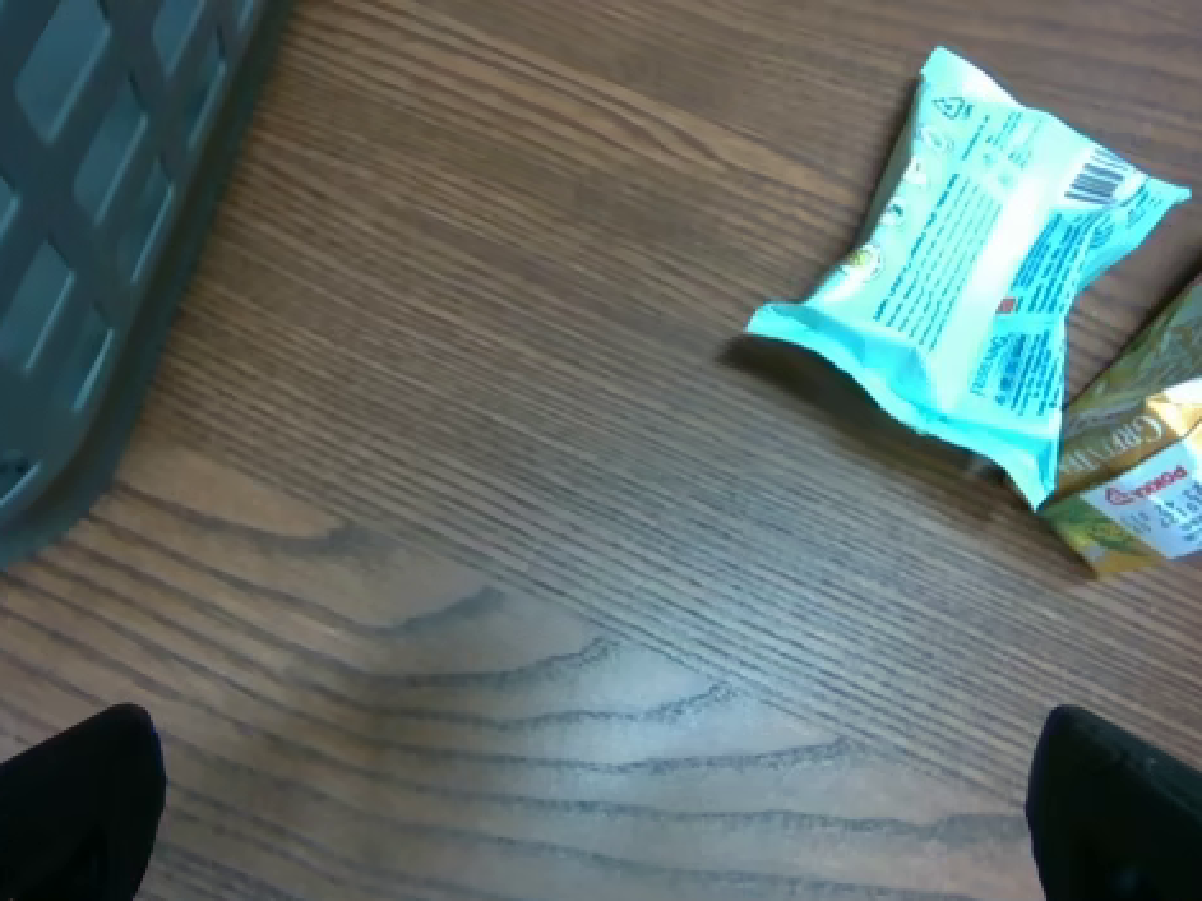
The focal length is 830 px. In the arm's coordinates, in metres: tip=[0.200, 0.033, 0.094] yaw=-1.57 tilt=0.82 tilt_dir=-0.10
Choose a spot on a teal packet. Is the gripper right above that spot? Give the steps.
Teal packet: pixel (1014, 213)
Going straight down, the gripper lands at: (528, 761)
Error right in the image: about 0.127 m
Error up in the image: about 0.143 m
Image right, in the arm's axes = (cos(yaw), sin(yaw)) = (cos(-1.57), sin(-1.57)) = (0.001, -1.000)
Image up, in the arm's axes = (-sin(yaw), cos(yaw)) = (1.000, 0.001)
Move = error right * image right + error up * image up = 0.127 * (0.001, -1.000) + 0.143 * (1.000, 0.001) = (0.143, -0.127) m
Target = tip + move = (0.200, 0.033) + (0.143, -0.127) = (0.343, -0.094) m
Distance to move = sqrt(0.143^2 + (-0.127)^2) = 0.191 m
Lined up (within 0.02 m)? 0.191 >= 0.02, so no
